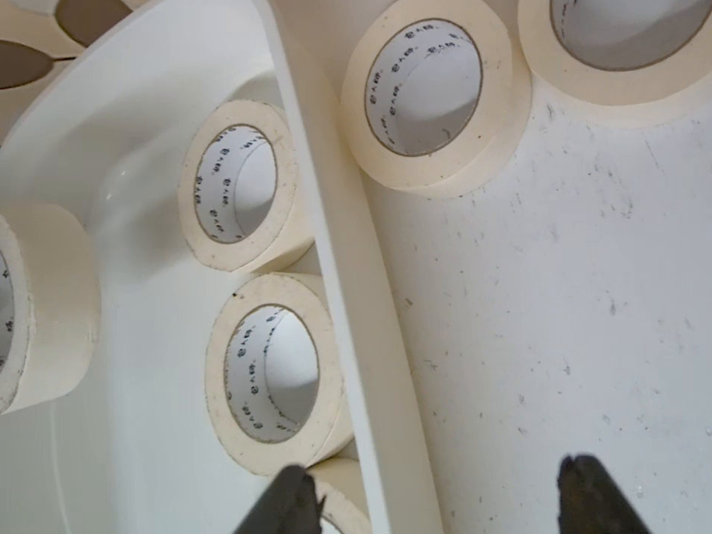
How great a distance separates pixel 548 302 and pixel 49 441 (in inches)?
16.43

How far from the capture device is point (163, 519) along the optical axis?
1.450 feet

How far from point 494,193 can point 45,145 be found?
1.176 ft

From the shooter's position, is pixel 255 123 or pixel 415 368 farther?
pixel 255 123

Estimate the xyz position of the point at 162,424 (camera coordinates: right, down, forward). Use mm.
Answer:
(-152, 116, 449)

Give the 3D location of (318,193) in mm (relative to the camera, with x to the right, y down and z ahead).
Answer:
(-17, -36, 255)

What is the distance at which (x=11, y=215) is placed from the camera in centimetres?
34.7

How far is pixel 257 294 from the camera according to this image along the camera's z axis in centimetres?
34.9

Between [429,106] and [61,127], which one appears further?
[61,127]

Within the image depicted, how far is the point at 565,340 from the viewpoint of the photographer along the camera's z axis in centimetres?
27.2

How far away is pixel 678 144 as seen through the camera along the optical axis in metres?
0.242

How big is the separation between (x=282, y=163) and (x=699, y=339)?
0.263 m

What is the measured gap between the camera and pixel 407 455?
26.8 centimetres

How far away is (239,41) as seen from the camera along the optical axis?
372 mm

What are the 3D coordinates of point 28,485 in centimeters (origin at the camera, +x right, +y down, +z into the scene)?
(-24.8, 15.3, 44.7)

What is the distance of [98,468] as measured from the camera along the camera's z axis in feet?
1.568

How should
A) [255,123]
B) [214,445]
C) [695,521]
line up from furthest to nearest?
[214,445], [255,123], [695,521]

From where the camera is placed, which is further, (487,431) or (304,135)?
(487,431)

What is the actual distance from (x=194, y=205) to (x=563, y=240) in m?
0.263

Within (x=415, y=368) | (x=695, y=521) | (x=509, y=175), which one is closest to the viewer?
(x=695, y=521)

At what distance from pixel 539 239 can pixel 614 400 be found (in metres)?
0.088

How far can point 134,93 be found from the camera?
0.410 metres

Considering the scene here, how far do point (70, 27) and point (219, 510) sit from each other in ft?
1.342
